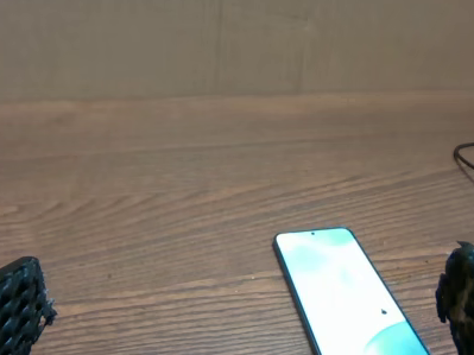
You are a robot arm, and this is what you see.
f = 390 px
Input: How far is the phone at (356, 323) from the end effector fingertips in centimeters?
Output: 22.3 centimetres
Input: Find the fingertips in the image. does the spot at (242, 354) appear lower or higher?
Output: lower
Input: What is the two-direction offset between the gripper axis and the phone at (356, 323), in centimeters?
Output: 9.0 centimetres right; 16.5 centimetres down
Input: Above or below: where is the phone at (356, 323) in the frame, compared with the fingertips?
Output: below
